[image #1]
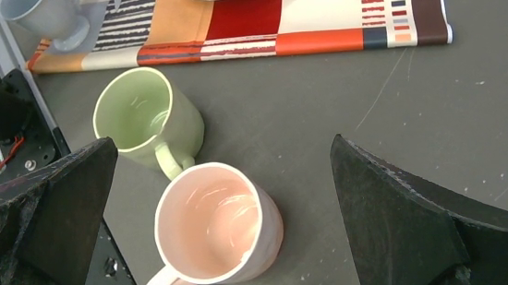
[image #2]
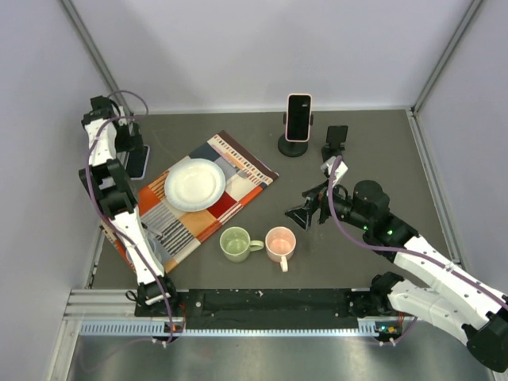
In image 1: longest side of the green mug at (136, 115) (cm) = 11.7
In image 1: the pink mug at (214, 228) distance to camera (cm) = 34.4
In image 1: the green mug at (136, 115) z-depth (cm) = 39.9
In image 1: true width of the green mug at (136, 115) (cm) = 7.7
